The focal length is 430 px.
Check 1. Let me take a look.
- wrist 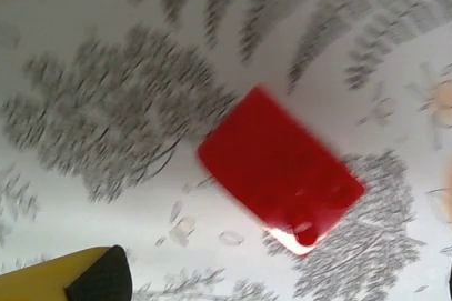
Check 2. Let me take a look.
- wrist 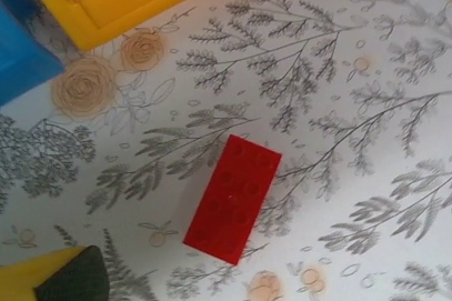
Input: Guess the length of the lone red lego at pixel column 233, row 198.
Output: 0.063 m
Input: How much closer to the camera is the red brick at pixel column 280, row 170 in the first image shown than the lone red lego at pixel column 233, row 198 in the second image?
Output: 0.095 m
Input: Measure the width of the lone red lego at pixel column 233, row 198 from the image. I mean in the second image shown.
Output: 0.031 m
